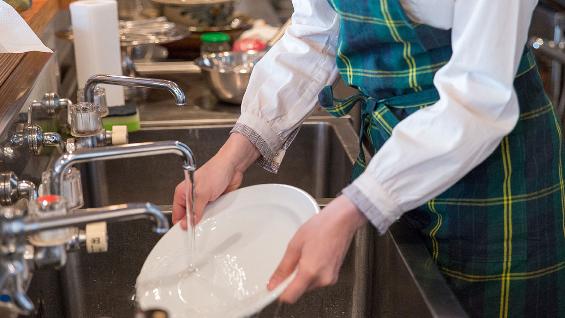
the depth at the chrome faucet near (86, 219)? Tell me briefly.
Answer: Its depth is about 3.9 feet.
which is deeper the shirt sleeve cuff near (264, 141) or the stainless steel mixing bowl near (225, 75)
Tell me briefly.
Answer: I'd go with the stainless steel mixing bowl.
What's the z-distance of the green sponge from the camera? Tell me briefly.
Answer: Its depth is about 6.5 feet.
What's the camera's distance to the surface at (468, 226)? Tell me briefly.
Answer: 4.9 feet.
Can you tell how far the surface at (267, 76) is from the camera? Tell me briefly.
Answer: Looks like 5.4 feet.
